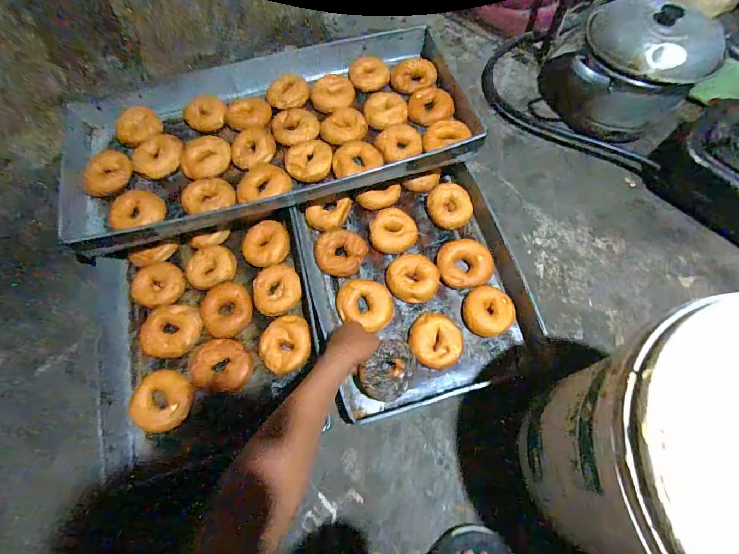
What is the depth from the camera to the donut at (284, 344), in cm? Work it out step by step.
Edges: (284, 315), (284, 374)
Actual span parallel to the image plane ≈ 10.9 cm
Span in the image = 374 - 315 = 59 px
Focal length ≈ 370 px
Distance from the camera = focal length · actual span / span in the image = 370 · 10.9 / 59 = 68.4 cm
